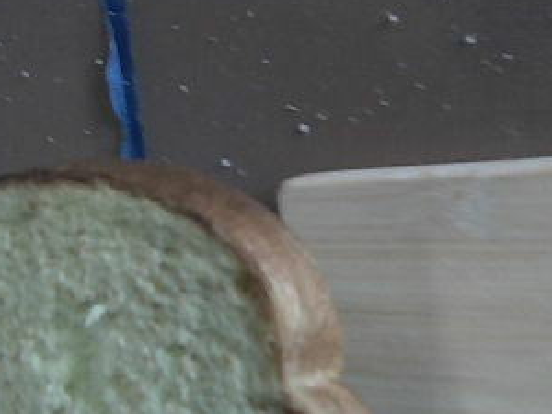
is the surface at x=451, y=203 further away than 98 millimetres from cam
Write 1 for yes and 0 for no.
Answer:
1
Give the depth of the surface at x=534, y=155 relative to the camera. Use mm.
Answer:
220 millimetres
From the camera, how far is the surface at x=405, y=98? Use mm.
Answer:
233 millimetres
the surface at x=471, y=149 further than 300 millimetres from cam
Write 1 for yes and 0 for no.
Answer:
0
